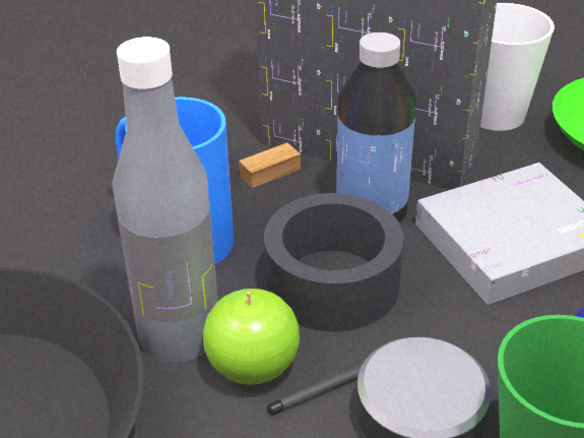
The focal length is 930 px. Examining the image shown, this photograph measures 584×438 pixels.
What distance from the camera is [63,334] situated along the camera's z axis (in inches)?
26.10

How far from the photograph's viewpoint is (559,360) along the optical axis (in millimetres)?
575

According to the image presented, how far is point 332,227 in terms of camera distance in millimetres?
731

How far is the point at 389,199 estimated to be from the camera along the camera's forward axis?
74.8 cm

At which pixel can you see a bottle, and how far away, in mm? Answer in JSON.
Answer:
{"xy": [377, 127], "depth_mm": 701}

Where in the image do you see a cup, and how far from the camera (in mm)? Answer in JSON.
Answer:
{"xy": [567, 388], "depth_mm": 584}

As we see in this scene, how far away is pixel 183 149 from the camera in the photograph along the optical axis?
569 mm

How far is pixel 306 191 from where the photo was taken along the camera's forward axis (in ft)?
2.650

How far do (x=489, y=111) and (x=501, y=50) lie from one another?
70 mm

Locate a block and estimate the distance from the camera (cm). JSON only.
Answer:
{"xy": [269, 165], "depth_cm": 81.1}

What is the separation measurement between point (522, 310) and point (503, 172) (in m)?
0.173

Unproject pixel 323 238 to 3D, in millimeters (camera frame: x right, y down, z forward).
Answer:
(25, 15, 738)

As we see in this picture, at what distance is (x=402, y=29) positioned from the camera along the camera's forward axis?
733mm

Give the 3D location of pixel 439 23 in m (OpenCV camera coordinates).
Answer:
(0.114, -0.150, 0.717)

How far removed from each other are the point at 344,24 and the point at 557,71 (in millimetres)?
310

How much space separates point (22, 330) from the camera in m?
0.673

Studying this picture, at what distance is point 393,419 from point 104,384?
0.200 metres
